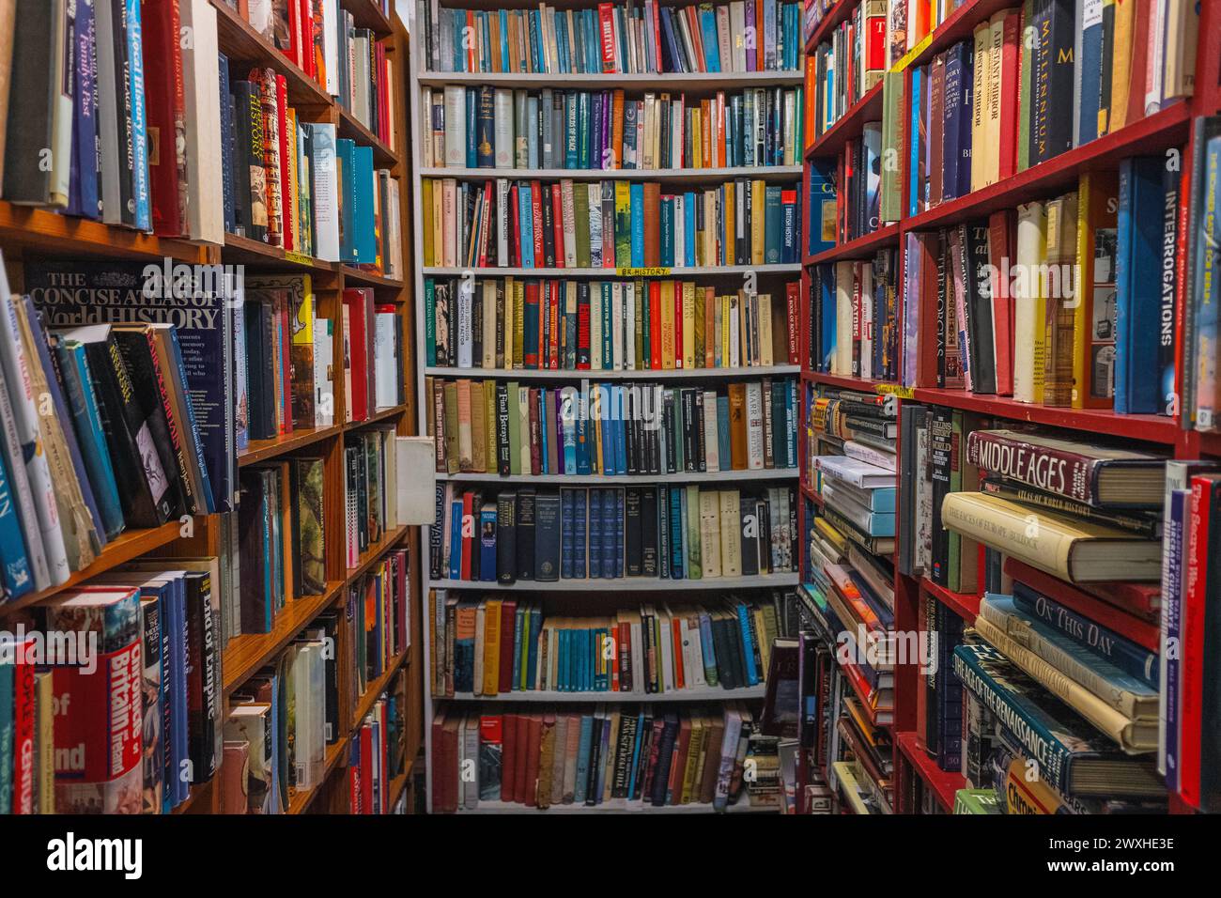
<question>Quick one: depth of the blue book near 1136,284?
A: 584 millimeters
B: 139 millimeters
C: 1196 millimeters
D: 285 millimeters</question>
<answer>C</answer>
<question>Quick one: depth of pixel 191,619?
A: 1350 millimeters
B: 2710 millimeters</question>
<answer>A</answer>
<question>Quick one: depth of pixel 1182,106?
A: 3391 millimeters
B: 1115 millimeters
C: 1945 millimeters
D: 639 millimeters</question>
<answer>B</answer>
<question>Quick one: depth of pixel 1092,182?
A: 1263 millimeters
B: 2051 millimeters</question>
<answer>A</answer>
<question>Quick one: depth of pixel 88,205?
A: 616 millimeters
B: 1199 millimeters</question>
<answer>B</answer>
<question>Measure how far the blue book near 1136,284 and pixel 191,619 are from each other.
A: 535 millimeters
B: 1046 millimeters
C: 2045 millimeters</question>
<answer>B</answer>
